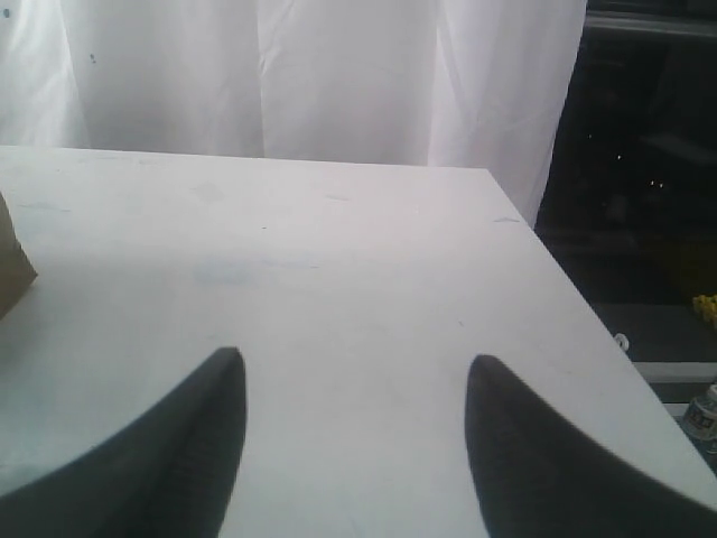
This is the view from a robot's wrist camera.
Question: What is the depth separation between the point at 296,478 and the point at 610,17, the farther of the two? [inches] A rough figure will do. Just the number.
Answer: 28

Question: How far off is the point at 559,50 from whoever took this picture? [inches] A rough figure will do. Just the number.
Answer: 30

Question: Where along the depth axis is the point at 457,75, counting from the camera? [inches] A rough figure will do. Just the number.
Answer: 31

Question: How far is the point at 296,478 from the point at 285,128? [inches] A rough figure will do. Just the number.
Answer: 23

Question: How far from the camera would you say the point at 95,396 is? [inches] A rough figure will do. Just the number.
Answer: 14

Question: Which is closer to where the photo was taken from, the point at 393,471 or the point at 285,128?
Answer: point at 393,471

